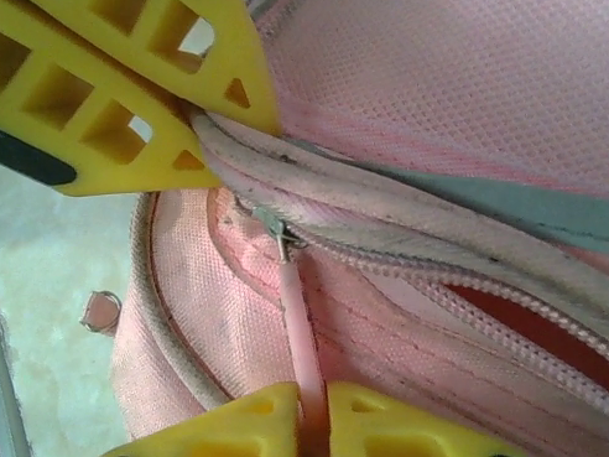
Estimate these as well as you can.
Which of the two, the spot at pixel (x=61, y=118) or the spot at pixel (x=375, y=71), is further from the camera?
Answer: The spot at pixel (x=375, y=71) is more distant.
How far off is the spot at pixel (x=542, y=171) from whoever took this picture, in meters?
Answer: Looks like 0.091 m.
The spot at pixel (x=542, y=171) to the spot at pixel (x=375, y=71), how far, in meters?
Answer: About 0.047 m, straight-line.
